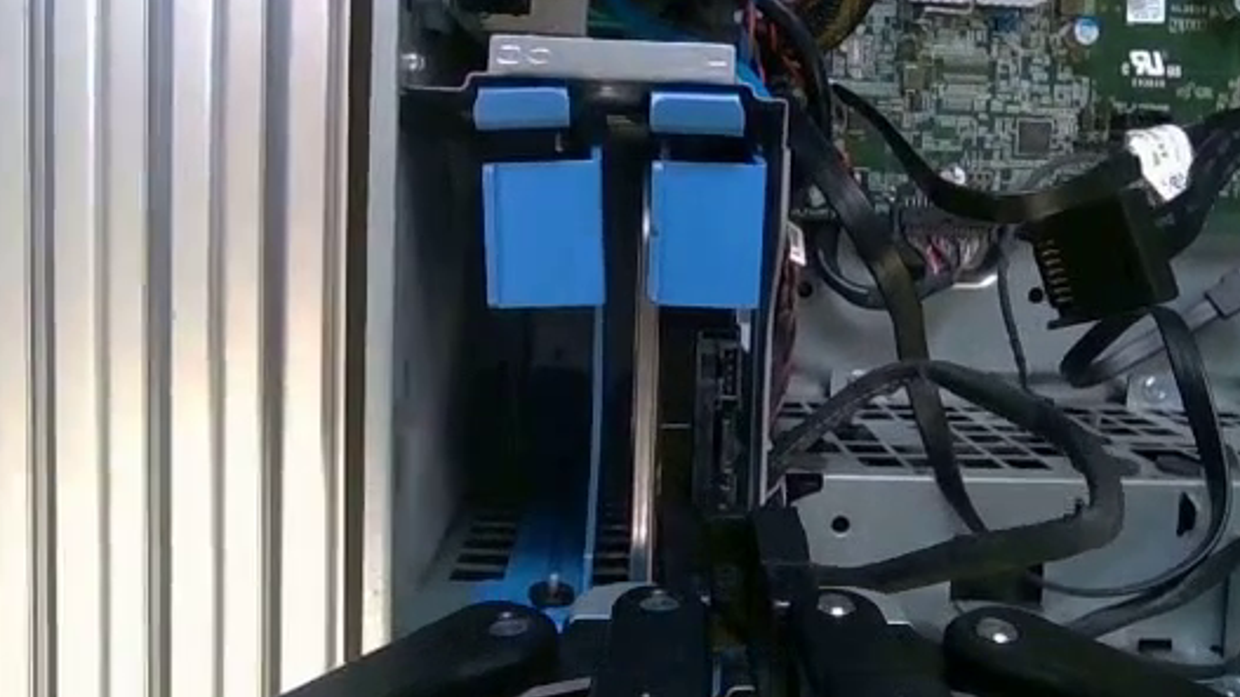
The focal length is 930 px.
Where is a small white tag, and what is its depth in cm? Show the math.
Pixel: (1163, 151)
Opposite edges: (1151, 129), (1183, 189)
Apparent size = sqrt((1183 - 1151)^2 + (189 - 129)^2) = 68 px
Real size: about 1.5 cm
Distance = focal length * real size / apparent size = 930 * 1.5 / 68 = 20.5 cm
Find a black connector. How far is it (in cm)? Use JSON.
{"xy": [1102, 253], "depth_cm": 18.8}
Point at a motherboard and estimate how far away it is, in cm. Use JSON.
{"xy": [1144, 34], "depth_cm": 30.5}
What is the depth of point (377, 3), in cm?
15.2
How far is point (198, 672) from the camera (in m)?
0.331
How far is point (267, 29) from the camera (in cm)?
31.8
